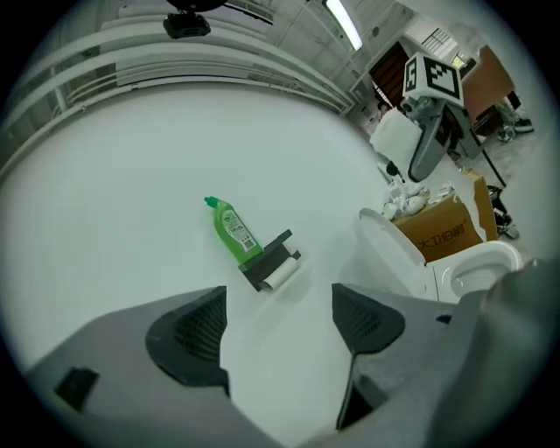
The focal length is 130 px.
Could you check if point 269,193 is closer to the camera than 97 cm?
Yes.
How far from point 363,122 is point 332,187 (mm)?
4298 mm.
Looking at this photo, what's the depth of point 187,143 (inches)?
18.1 in.
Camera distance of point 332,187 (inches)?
31.0 in.
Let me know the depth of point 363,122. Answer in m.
3.101 m.
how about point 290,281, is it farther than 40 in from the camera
No.
